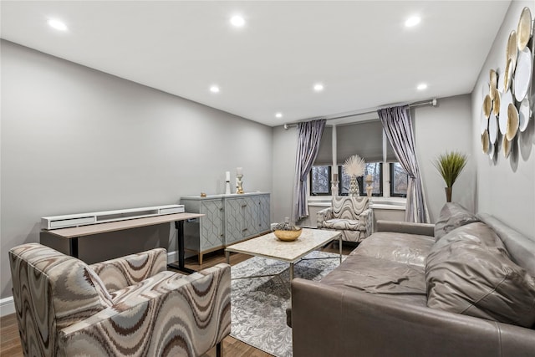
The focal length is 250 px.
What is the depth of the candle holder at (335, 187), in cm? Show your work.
Edge pixels: (333, 179), (333, 196)
Physical size: about 36.3 cm
Apparent size = 196 - 179 = 17 px
Depth = focal length * physical size / apparent size = 250 * 36.3 / 17 = 533.8 cm
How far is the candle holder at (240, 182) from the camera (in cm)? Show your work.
Edge pixels: (239, 174), (239, 193)
Physical size: about 36.9 cm
Apparent size = 193 - 174 = 19 px
Depth = focal length * physical size / apparent size = 250 * 36.9 / 19 = 485.5 cm
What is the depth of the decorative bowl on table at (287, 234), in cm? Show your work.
Edge pixels: (273, 233), (302, 232)
Physical size: about 31.8 cm
Apparent size = sqrt((302 - 273)^2 + (233 - 232)^2) = 29 px
Depth = focal length * physical size / apparent size = 250 * 31.8 / 29 = 274.1 cm
